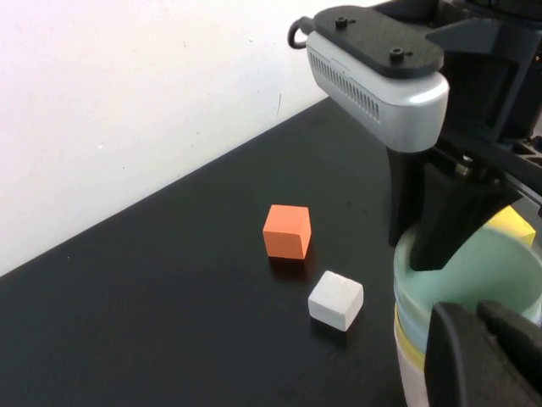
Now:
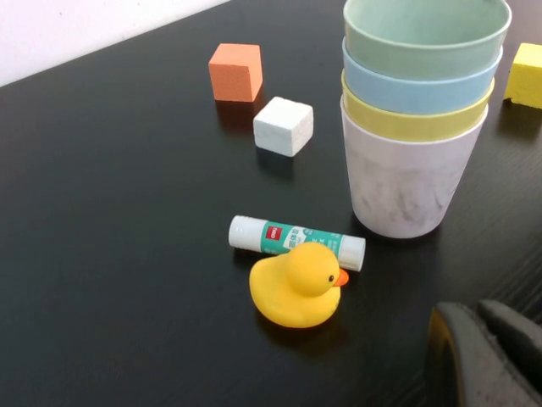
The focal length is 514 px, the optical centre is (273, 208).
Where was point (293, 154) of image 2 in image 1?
[346, 329]
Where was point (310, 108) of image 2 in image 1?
[360, 286]
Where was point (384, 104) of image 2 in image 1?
hidden
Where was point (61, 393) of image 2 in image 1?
out of view
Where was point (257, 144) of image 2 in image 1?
[311, 315]
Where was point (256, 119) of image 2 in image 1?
[310, 298]
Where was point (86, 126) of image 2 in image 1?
[153, 289]
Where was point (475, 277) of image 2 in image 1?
out of view
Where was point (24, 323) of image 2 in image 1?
out of view
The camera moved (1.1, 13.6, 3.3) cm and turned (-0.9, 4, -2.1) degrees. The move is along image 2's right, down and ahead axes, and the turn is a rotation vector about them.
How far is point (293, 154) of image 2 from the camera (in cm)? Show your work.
In image 1: (346, 329)
Lens distortion: small
Corrected for the turn = (346, 329) rotated by (0.9, -4, 2.1) degrees = (305, 322)
Disparity in y = 322 - 154 = 168 px
Pixels from centre = 322 - 208 = 114 px
Depth = (focal length * move down - pixels from centre * move ahead) / disparity = (514 * 13.6 - 114 * 3.3) / 168 = (6990.4 - 376.2) / 168 = 6614.2 / 168 = 39.4 cm
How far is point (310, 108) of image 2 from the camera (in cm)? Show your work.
In image 1: (360, 286)
Lens distortion: small
Corrected for the turn = (360, 286) rotated by (0.9, -4, 2.1) degrees = (321, 280)
Disparity in y = 280 - 108 = 172 px
Pixels from centre = 280 - 208 = 72 px
Depth = (focal length * move down - pixels from centre * move ahead) / disparity = (514 * 13.6 - 72 * 3.3) / 172 = (6990.4 - 237.6) / 172 = 6752.8 / 172 = 39.3 cm
